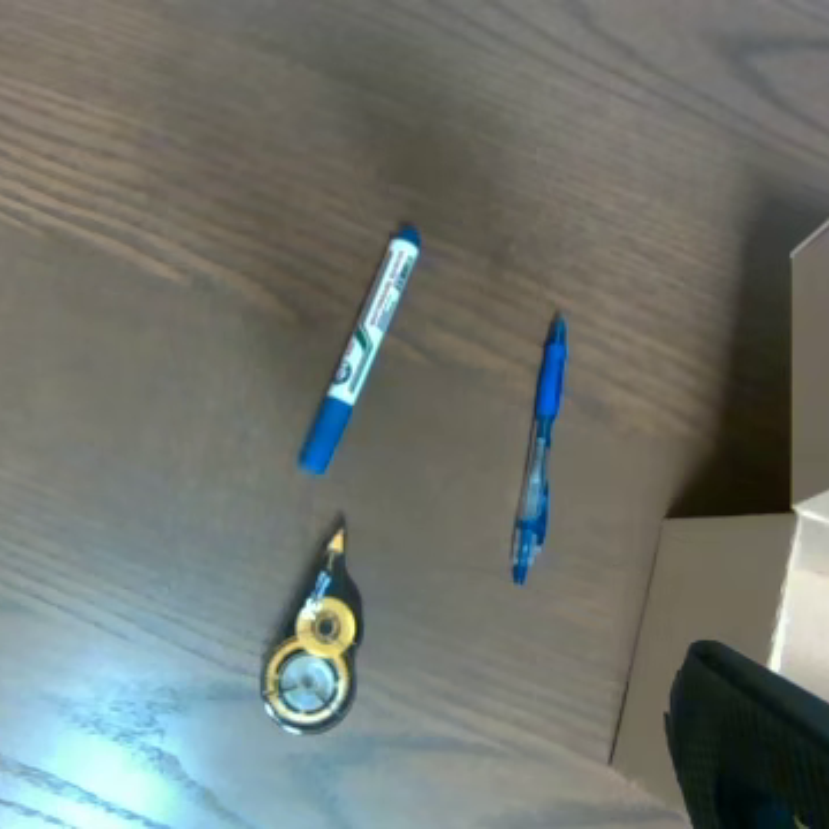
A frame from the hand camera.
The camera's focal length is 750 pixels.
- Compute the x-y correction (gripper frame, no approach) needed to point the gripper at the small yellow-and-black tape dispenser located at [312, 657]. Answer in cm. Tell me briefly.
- Shift 0.4 cm to the left and 19.3 cm down.
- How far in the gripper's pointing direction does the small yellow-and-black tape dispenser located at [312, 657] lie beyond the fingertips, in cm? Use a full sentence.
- The gripper's remaining advance to be level with the small yellow-and-black tape dispenser located at [312, 657] is 20.4 cm.
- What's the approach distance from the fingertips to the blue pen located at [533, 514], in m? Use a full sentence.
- The approach-axis offset between the TCP and the blue pen located at [533, 514] is 0.260 m.
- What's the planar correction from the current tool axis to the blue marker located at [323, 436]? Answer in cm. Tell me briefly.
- Shift 0.1 cm to the right and 10.5 cm down.
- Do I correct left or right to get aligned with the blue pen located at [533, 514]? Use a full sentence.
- Compared with the jaws, the blue pen located at [533, 514] is off to the right.
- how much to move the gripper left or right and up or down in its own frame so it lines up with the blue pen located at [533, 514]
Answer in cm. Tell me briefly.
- Shift 11.1 cm to the right and 14.8 cm down.
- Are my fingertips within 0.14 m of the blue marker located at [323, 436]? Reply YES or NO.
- NO.
